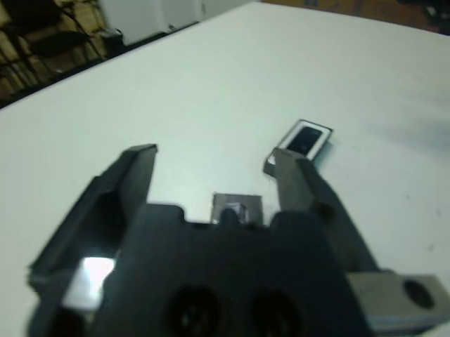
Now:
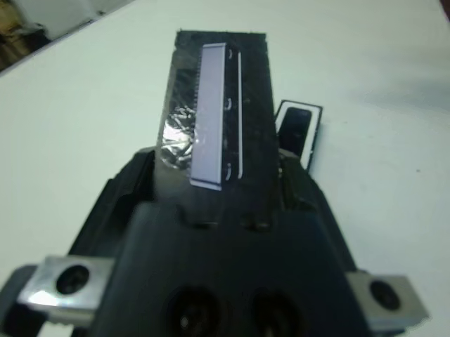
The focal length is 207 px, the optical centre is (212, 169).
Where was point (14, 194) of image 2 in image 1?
[87, 155]
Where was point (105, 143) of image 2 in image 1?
[155, 132]
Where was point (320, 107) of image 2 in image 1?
[331, 130]
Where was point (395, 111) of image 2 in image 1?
[405, 145]
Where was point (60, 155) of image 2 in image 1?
[122, 135]
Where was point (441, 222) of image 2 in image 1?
[417, 242]
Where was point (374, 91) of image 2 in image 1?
[391, 125]
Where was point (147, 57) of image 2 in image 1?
[200, 71]
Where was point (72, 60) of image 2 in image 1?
[143, 67]
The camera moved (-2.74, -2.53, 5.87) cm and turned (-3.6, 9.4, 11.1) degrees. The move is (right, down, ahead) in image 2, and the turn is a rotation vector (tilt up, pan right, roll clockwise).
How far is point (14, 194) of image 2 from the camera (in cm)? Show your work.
Match in image 1: (87, 155)
Lens distortion: small
With the camera's turn undone = (87, 155) rotated by (3.6, -9.4, -11.1) degrees = (33, 170)
Parallax in y = 170 - 194 = -24 px
Pixels from centre = 170 - 169 = 1 px
Depth = (focal length * move down - pixels from centre * move ahead) / parallax = (207 * (-2.53) - 1 * 5.87) / (-24) = (-523.71 - 5.87) / (-24) = -529.58 / (-24) = 22.1 cm
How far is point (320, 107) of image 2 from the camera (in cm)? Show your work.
Match in image 1: (331, 130)
Lens distortion: small
With the camera's turn undone = (331, 130) rotated by (3.6, -9.4, -11.1) degrees = (281, 102)
Parallax in x = 281 - 320 = -39 px
Pixels from centre = 281 - 212 = 69 px
Depth = (focal length * move right - pixels from centre * move ahead) / parallax = (207 * (-2.74) - 69 * 5.87) / (-39) = (-567.18 - 405.03) / (-39) = -972.21 / (-39) = 24.9 cm
